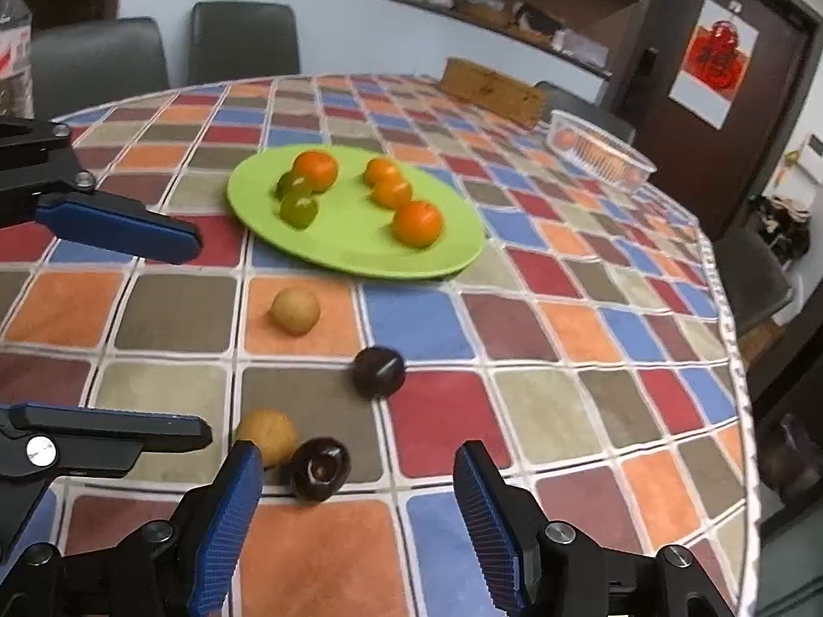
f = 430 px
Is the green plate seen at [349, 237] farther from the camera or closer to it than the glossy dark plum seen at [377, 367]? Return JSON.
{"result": "farther"}
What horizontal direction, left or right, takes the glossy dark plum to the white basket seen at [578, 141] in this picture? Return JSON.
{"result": "right"}
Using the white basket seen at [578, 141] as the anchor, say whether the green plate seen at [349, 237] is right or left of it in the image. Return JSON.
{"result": "left"}
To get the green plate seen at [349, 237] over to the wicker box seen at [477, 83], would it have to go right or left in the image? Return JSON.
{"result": "right"}
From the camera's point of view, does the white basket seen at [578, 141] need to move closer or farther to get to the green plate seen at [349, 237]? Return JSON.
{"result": "closer"}
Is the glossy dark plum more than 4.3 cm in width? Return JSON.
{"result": false}
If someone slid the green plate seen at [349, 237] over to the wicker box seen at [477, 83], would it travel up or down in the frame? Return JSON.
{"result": "up"}
